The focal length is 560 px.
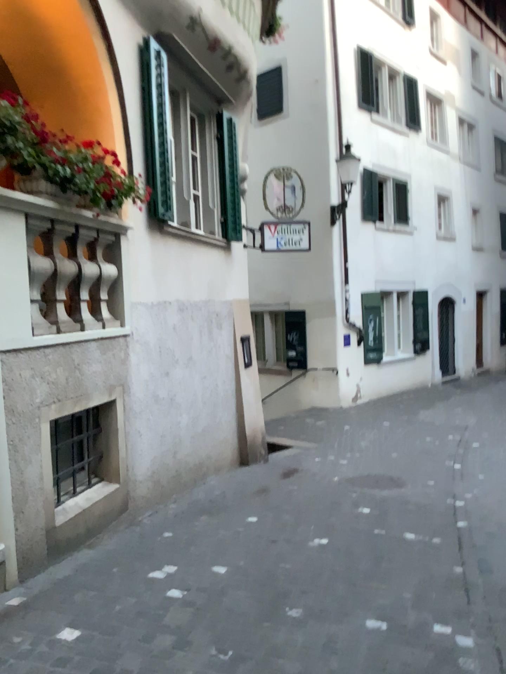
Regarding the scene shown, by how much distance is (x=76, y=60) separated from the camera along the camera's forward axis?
4316mm

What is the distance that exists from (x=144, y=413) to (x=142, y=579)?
5.55 feet

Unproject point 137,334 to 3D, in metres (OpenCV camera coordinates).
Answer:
(-0.99, 0.04, 4.80)

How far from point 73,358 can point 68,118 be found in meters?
2.03

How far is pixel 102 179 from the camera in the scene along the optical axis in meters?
3.87

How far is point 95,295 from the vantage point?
4.25 metres

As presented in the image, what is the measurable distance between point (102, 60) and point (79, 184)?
1416mm

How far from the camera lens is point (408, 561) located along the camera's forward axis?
3836 mm

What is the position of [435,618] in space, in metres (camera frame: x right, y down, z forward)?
(0.98, 1.55, 2.99)

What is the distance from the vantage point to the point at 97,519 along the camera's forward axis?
4.12 meters

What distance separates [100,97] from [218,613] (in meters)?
3.91

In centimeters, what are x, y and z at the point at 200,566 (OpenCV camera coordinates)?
(-33, 153, 360)

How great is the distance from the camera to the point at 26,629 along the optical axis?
269cm

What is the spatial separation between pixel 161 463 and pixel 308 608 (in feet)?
7.41

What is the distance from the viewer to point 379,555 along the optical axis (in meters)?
3.91

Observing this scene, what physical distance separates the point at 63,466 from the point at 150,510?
1133 millimetres

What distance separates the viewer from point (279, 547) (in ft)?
13.1

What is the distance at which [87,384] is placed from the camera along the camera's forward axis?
4.04 metres
